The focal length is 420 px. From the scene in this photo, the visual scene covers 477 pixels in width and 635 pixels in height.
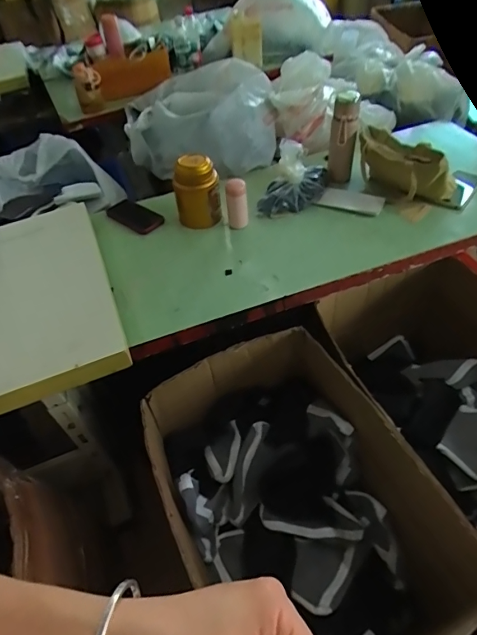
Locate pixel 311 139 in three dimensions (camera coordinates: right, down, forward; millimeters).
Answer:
(222, -542, 1294)

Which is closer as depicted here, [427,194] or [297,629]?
[297,629]

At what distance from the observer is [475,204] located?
1.10m

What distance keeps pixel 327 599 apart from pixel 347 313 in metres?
0.74

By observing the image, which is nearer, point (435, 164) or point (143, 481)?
point (435, 164)

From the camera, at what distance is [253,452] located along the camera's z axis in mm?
1112

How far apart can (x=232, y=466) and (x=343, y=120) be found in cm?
91.4

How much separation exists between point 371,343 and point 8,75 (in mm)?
1861

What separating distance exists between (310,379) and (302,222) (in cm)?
40.9

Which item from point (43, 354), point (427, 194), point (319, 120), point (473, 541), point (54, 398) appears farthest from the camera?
point (319, 120)

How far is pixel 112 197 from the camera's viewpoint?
126.7 centimetres

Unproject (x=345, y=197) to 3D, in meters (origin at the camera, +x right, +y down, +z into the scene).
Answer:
(0.289, -0.324, 1.146)

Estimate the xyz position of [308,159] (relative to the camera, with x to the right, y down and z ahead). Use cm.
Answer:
(20.7, -46.7, 125.4)

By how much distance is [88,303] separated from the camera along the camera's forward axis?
870 millimetres

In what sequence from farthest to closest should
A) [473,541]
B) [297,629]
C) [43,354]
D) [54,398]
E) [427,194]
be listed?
[427,194] → [54,398] → [43,354] → [473,541] → [297,629]

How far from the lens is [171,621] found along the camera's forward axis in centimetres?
21.6

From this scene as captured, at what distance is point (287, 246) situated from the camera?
103.2cm

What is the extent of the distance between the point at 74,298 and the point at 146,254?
0.813 ft

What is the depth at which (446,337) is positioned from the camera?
1297 millimetres

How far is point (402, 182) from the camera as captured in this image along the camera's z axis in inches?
40.19

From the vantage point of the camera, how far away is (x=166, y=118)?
1.22 meters

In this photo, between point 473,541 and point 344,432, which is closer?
point 473,541

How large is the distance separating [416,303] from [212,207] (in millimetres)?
678
